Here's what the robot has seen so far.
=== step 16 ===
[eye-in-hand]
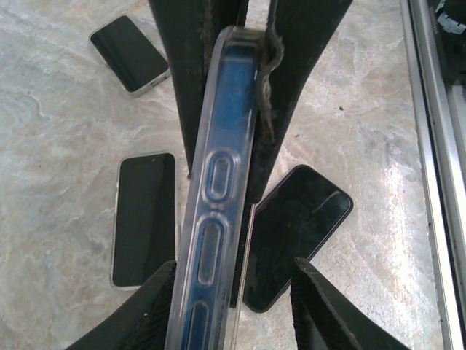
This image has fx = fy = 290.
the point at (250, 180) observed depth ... 0.072 metres.
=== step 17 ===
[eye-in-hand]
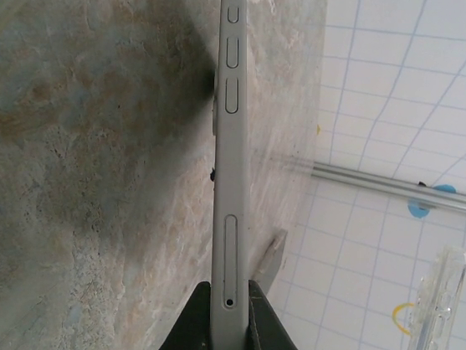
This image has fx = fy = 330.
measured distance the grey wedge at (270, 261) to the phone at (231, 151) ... 0.364 metres.
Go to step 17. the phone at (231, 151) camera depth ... 0.082 metres.
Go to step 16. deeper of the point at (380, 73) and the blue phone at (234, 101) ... The point at (380, 73).
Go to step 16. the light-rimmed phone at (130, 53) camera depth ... 0.411 metres.
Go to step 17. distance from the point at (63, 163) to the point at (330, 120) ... 0.661 metres.
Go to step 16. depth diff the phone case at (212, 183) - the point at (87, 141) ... -0.322 metres.
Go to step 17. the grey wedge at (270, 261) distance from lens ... 0.423 metres.
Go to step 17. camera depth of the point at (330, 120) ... 0.688 metres.
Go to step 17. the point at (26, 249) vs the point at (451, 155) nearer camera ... The point at (26, 249).
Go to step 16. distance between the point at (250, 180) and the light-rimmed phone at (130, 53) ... 0.413 metres.
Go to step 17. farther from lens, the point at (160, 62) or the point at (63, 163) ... The point at (160, 62).
